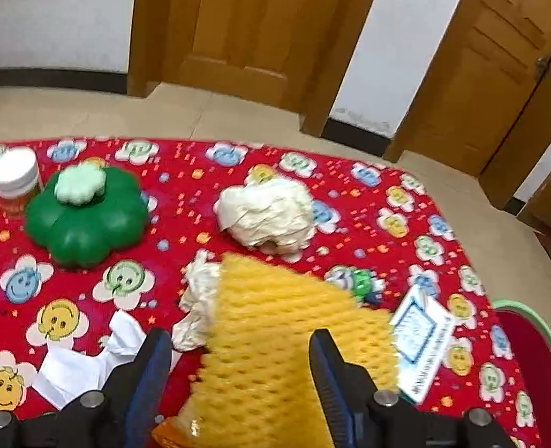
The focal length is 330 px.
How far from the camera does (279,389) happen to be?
0.383 feet

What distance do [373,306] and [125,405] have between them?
8.09 inches

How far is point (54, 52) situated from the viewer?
1.222m

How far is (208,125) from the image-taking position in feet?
4.642

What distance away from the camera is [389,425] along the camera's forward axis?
64 millimetres

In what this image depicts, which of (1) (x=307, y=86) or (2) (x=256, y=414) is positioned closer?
(2) (x=256, y=414)

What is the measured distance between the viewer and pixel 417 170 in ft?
5.586

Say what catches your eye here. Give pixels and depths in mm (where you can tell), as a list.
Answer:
- green-white wrapper (358, 280): 233 mm
- crumpled paper ball (267, 213): 219 mm
- small card box (422, 342): 204 mm
- yellow foam fruit net (280, 352)
- white-lidded jar (15, 178): 180 mm
- green flower-shaped box (88, 218): 195 mm

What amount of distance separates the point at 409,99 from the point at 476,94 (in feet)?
1.858

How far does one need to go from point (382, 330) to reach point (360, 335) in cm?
1.9

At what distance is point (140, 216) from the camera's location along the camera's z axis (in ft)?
0.717

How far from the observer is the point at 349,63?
1.314 meters

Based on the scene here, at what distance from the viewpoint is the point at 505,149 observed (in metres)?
1.729

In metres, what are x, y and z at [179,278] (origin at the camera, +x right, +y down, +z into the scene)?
(-0.064, 0.036, 0.209)

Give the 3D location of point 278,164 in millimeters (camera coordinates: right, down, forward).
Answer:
(4, -60, 330)

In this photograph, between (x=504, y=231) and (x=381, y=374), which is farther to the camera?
(x=504, y=231)

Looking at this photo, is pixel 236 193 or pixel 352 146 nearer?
pixel 236 193

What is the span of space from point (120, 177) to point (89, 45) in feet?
4.948
